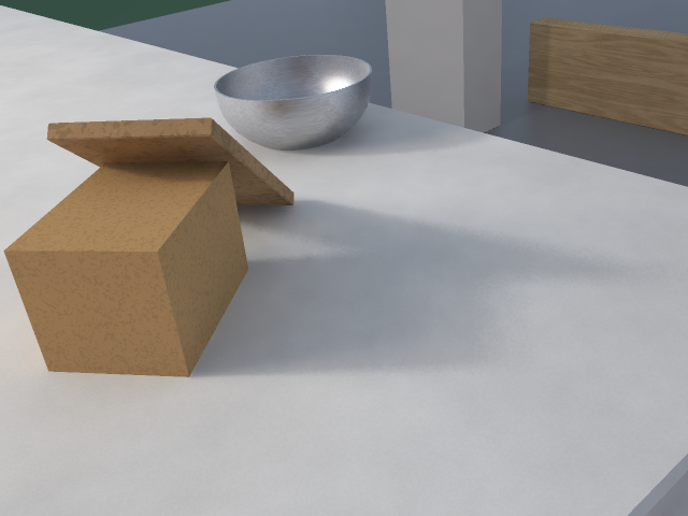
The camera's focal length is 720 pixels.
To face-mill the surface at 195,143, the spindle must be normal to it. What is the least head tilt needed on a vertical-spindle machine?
39 deg
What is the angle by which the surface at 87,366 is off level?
90 deg
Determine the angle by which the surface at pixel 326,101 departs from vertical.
2 deg
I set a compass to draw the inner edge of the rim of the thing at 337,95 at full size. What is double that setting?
8.2 centimetres
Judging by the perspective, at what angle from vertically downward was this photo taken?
60 deg
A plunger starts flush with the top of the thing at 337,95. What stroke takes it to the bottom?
2.6 centimetres
